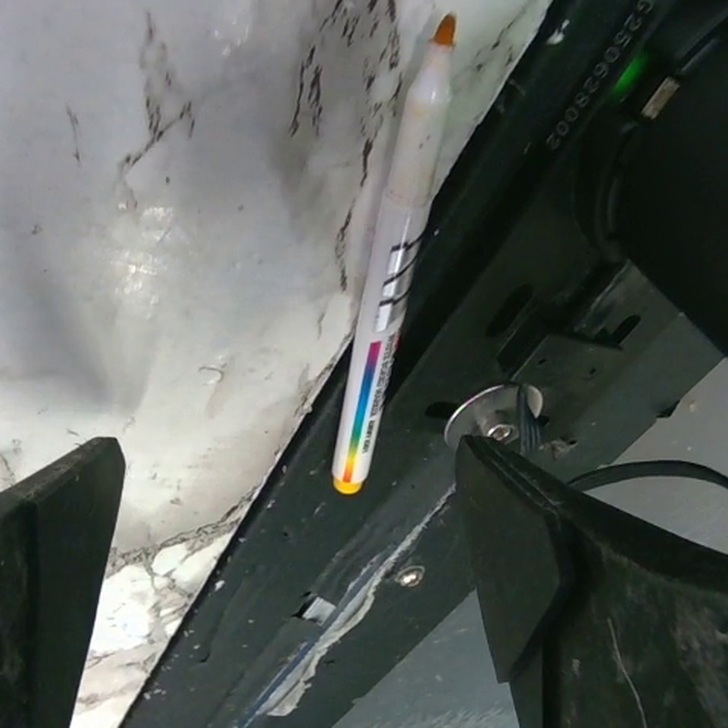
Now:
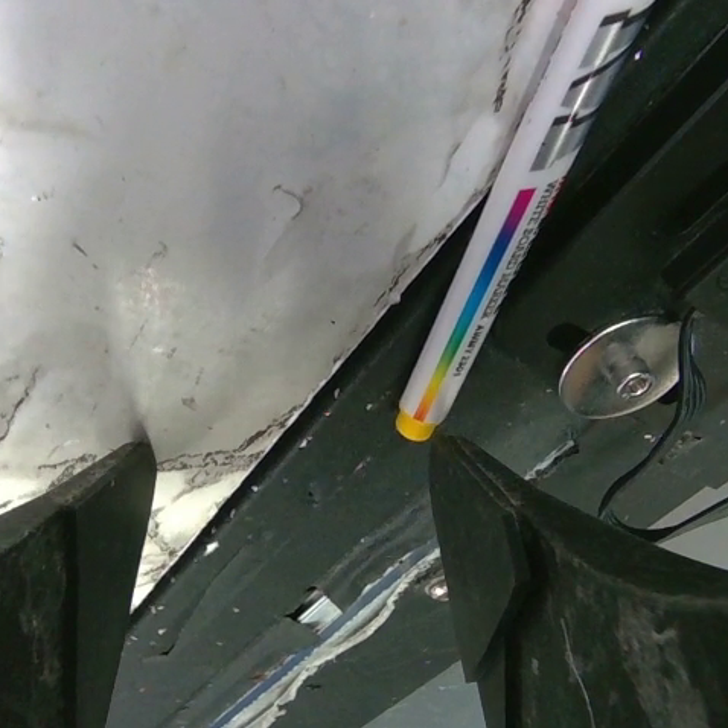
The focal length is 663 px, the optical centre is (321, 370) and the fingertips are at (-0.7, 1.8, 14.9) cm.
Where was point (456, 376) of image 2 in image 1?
[365, 452]
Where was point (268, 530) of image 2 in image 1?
[260, 564]
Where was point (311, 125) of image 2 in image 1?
[214, 330]
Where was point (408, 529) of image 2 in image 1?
[370, 540]
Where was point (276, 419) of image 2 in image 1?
[243, 497]
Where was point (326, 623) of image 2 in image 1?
[325, 616]
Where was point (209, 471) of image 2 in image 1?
[203, 539]
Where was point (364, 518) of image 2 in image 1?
[333, 540]
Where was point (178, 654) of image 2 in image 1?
[214, 659]
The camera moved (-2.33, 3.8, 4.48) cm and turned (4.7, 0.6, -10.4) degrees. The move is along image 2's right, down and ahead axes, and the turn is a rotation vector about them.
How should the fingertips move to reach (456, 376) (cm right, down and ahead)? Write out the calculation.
Same point in image 1: (365, 452)
Lens distortion: small
Without the rotation = (365, 452) rotated by (-4.7, -0.6, 10.4) degrees = (338, 514)
Disparity in y = 514 - 376 = 138 px
Pixels from centre = 514 - 370 = 144 px
Depth = (focal length × move down - pixels from centre × move ahead) / disparity = (663 × 3.8 - 144 × 4.48) / 138 = (2519.4 - 645.12) / 138 = 1874.28 / 138 = 13.6 cm
Right of the camera = (x - centre x) × depth / focal length = (456 - 321) × 13.6 / 663 = 2.8 cm
Down from the camera = (y - centre y) × depth / focal length = (376 - 370) × 13.6 / 663 = 0.1 cm
Offset = (right, down, depth) - fingertips = (2.8, 0.1, 13.6) - (-0.7, 1.8, 14.9) = (3.5, -1.7, -1.3) cm
Would the fingertips close on that exact spot? no
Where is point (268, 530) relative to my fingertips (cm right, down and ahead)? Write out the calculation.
Same point in image 1: (260, 564)
Lens distortion: small
Without the rotation = (260, 564) rotated by (-4.7, -0.6, 10.4) degrees = (211, 609)
Disparity in y = 609 - 530 = 79 px
Pixels from centre = 609 - 370 = 239 px
Depth = (focal length × move down - pixels from centre × move ahead) / disparity = (663 × 3.8 - 239 × 4.48) / 79 = (2519.4 - 1070.72) / 79 = 1448.68 / 79 = 18.3 cm
Right of the camera = (x - centre x) × depth / focal length = (268 - 321) × 18.3 / 663 = -1.5 cm
Down from the camera = (y - centre y) × depth / focal length = (530 - 370) × 18.3 / 663 = 4.4 cm
Offset = (right, down, depth) - fingertips = (-1.5, 4.4, 18.3) - (-0.7, 1.8, 14.9) = (-0.8, 2.6, 3.4) cm
Would the fingertips close on that exact spot? no
